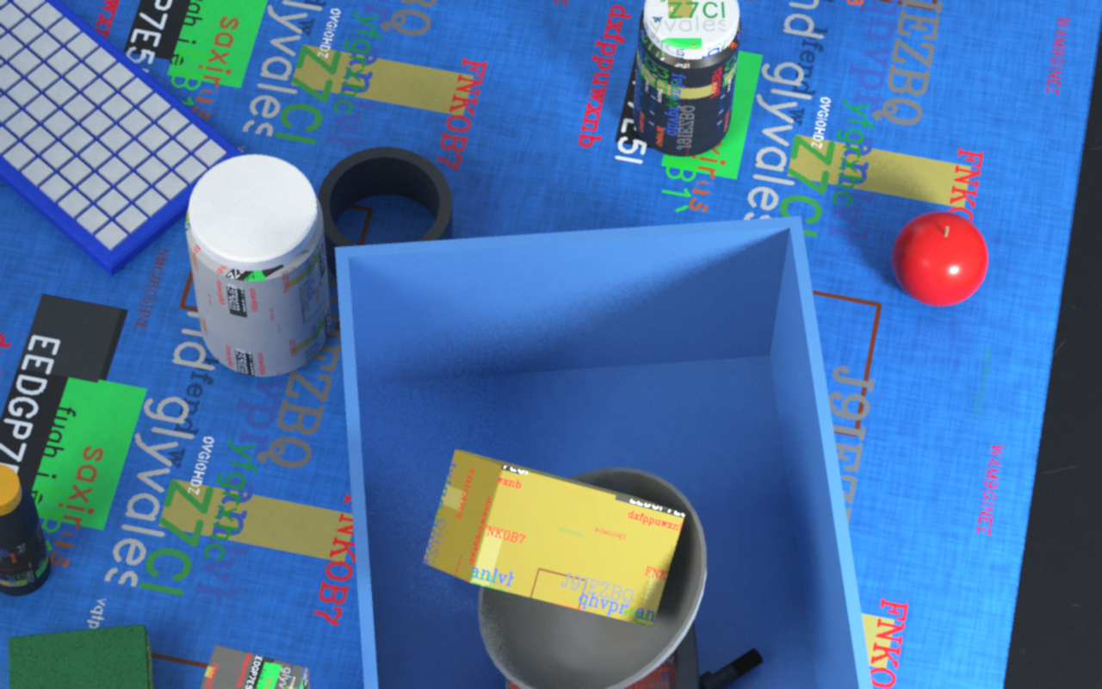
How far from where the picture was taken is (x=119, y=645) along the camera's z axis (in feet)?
6.691

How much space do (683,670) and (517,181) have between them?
1.397 ft

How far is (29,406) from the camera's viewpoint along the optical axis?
216.8 cm

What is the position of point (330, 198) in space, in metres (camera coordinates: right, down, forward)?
(-0.152, -0.101, 2.201)

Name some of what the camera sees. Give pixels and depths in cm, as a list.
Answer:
- box (553, 538): 190.5 cm

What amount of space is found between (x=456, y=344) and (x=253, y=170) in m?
0.182

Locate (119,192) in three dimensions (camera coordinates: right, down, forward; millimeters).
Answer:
(-303, -107, 2238)

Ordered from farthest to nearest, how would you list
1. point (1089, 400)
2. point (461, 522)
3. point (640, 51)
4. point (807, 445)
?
point (1089, 400) → point (640, 51) → point (807, 445) → point (461, 522)

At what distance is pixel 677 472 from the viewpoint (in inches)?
84.60

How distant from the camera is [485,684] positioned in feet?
6.790

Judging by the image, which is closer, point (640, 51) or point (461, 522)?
point (461, 522)

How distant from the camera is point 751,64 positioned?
2319 mm

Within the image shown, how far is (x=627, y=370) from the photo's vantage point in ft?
7.176

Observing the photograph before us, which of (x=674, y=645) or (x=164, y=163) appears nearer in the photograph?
(x=674, y=645)

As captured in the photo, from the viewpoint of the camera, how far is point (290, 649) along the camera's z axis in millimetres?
2082

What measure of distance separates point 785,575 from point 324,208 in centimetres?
40.5

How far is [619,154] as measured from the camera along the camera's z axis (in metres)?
2.278

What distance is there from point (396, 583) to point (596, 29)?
18.48 inches
